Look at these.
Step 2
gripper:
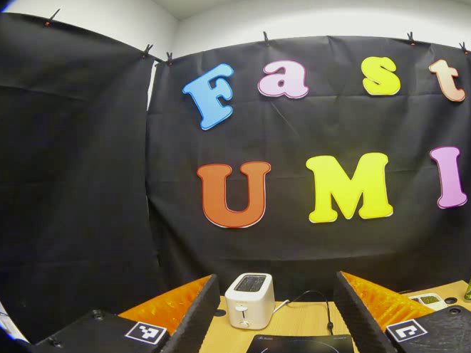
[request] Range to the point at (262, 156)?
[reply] Roughly 34.6 inches.
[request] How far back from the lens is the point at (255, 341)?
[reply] Roughly 17.0 inches.
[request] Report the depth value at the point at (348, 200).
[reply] Roughly 29.9 inches.
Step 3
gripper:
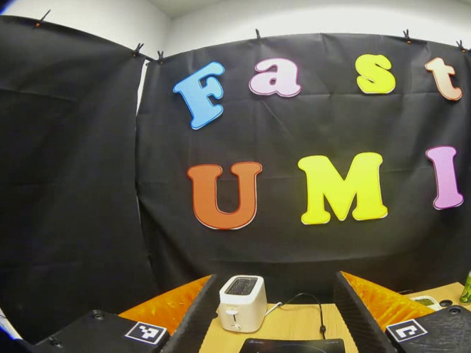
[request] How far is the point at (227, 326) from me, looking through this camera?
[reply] Roughly 20.4 inches.
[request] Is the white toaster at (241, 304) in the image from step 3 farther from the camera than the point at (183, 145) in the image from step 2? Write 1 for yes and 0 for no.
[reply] 0
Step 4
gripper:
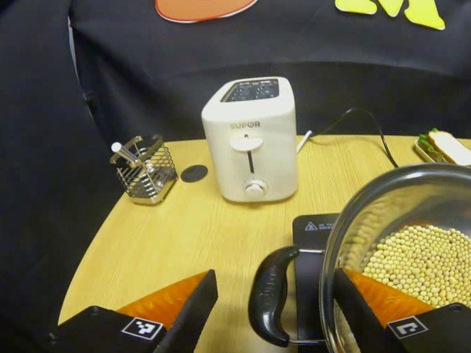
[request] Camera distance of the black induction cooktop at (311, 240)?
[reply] Roughly 8.1 inches.
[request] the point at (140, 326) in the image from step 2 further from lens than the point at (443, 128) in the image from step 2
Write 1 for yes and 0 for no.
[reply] 0
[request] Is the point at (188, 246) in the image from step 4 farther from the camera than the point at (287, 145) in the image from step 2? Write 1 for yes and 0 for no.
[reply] 0
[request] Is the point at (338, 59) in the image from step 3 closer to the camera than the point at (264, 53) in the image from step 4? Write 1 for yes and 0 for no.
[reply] 0
